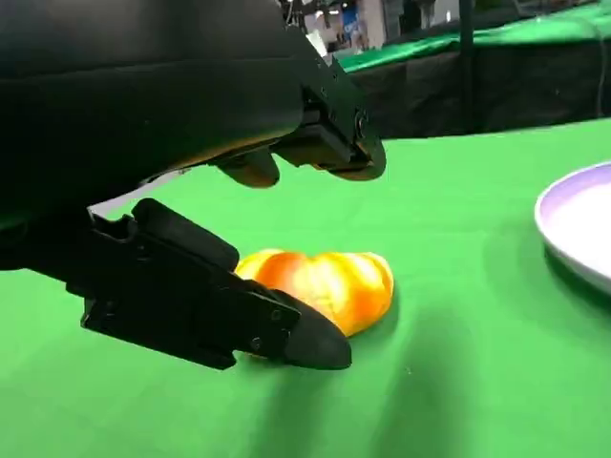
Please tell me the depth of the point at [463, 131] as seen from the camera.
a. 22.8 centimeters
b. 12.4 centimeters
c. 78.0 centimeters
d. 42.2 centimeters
c

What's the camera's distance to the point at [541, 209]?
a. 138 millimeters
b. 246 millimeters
b

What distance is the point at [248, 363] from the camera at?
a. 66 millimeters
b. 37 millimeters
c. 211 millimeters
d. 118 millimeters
c

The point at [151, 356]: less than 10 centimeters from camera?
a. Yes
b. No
b

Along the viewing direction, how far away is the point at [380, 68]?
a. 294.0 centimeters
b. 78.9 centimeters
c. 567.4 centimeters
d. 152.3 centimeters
b

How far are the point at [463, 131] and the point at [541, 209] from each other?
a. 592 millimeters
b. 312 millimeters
a

